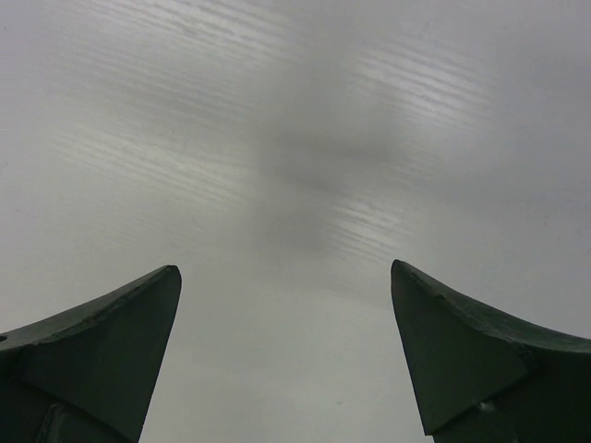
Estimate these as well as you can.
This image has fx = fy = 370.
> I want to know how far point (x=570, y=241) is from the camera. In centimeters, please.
20.9 cm.
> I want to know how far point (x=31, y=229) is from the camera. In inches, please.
9.3 in.
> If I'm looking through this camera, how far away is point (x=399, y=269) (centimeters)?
13.7 cm.
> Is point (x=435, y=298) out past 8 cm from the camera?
Yes.
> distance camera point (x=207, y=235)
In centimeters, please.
22.6 cm.
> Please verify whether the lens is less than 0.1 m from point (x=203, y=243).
No.
